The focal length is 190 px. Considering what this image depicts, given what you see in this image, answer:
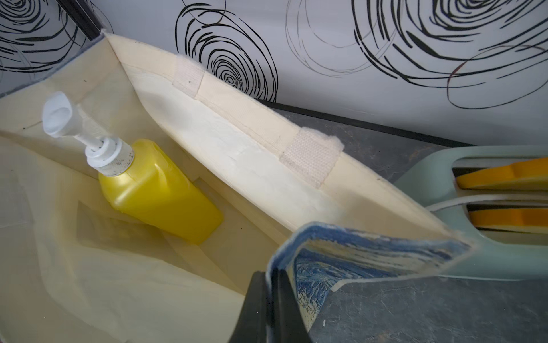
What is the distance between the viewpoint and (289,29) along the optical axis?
39.5cm

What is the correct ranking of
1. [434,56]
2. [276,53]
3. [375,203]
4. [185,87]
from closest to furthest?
[375,203], [185,87], [434,56], [276,53]

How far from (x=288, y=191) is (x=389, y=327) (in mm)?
294

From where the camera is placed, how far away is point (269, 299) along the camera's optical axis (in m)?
0.08

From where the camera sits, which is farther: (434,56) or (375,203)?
(434,56)

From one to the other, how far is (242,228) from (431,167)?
0.30 m

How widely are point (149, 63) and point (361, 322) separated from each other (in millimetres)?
438

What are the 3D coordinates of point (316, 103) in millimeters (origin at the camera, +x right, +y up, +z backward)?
(127, 166, -504)

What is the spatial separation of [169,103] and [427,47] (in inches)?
16.48

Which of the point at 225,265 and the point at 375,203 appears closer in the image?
the point at 375,203

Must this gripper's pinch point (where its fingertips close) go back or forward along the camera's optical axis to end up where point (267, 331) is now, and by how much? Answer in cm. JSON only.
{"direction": "back", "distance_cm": 2.6}

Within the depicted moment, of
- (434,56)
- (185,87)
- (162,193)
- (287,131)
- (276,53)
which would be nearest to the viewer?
(287,131)

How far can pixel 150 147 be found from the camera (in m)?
0.21

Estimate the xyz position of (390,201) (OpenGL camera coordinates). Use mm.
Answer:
(73, -17, -114)

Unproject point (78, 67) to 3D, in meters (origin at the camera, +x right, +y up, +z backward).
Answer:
(-0.194, 0.099, -0.195)

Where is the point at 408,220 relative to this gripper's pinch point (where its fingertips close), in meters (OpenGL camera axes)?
(0.080, 0.024, -0.015)

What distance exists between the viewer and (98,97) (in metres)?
0.21

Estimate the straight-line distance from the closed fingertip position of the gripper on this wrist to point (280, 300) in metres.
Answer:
0.02

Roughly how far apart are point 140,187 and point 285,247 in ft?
0.59

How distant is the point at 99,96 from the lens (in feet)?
0.70

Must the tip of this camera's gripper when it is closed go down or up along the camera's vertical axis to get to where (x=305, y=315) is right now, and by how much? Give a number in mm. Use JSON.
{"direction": "down", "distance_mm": 79}

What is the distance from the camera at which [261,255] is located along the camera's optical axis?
1.126ft

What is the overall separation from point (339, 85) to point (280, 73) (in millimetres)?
148

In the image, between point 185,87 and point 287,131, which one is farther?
point 185,87

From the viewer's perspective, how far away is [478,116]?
1.232ft

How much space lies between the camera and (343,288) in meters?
0.32

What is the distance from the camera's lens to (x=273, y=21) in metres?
0.39
